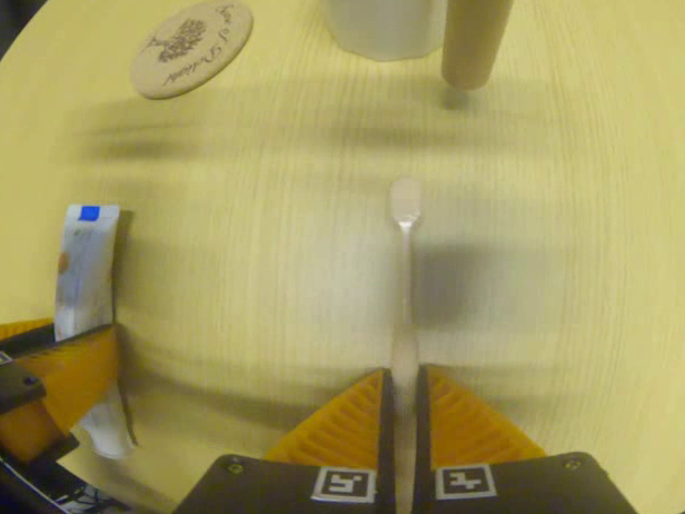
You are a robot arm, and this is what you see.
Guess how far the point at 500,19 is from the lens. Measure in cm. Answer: 8 cm
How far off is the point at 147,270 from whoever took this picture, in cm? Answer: 18 cm
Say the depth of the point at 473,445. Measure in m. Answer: 0.09 m
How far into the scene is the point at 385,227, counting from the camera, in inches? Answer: 6 in
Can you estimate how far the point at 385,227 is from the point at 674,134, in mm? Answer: 187 mm
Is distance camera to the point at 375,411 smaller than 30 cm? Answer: yep
